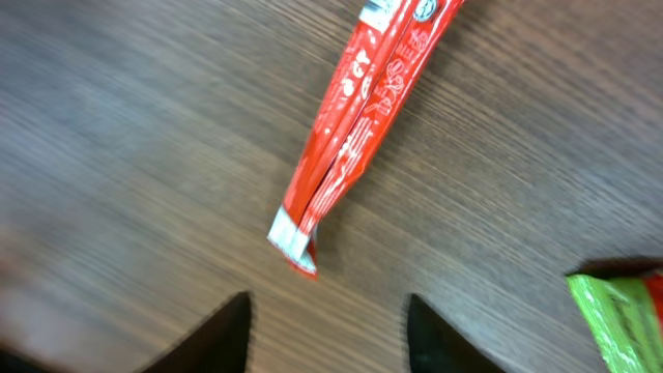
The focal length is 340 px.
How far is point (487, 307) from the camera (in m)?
0.170
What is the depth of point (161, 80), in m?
0.150
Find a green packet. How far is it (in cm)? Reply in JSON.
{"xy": [620, 300], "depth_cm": 14.1}
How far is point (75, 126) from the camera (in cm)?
16.9
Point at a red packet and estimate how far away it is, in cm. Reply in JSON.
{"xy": [401, 26], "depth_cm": 11.1}
